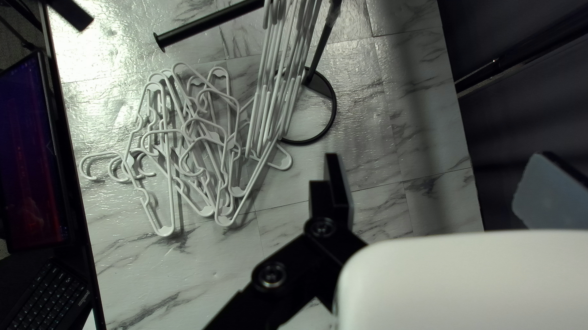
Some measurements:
> How far is the screen located at (30, 153) away from the surface at (345, 282)? A rough figure will do.
around 72 cm
> Which of the two, the surface at (231, 129) or the surface at (345, 282), is further from the camera?
the surface at (231, 129)
> The screen located at (30, 153) — depth? A rough figure will do.
around 60 cm
> Figure out whether the surface at (393, 297) or the surface at (267, 159) is nearer the camera.
the surface at (393, 297)
